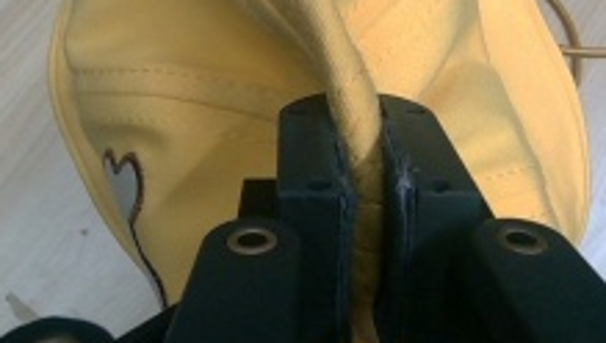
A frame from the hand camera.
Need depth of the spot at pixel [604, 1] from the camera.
45.1 cm.
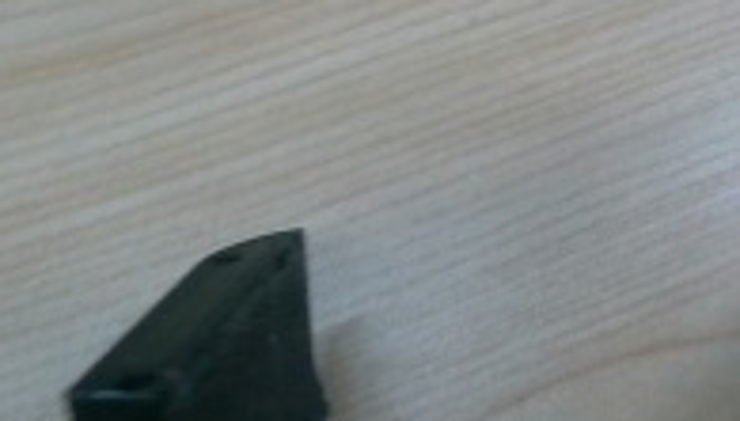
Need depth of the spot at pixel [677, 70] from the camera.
12.3 cm.
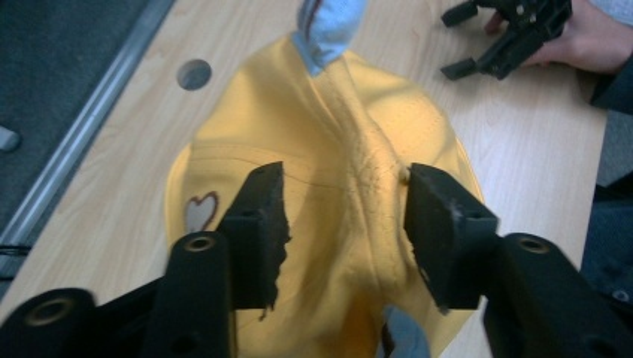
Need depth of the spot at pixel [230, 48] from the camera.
45.4 cm.
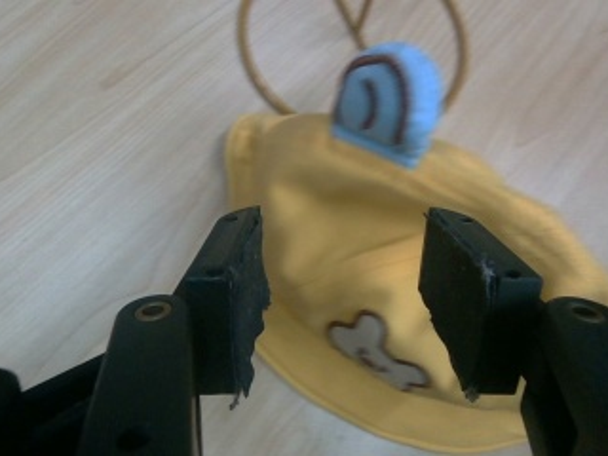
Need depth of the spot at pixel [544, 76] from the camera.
29.8 cm.
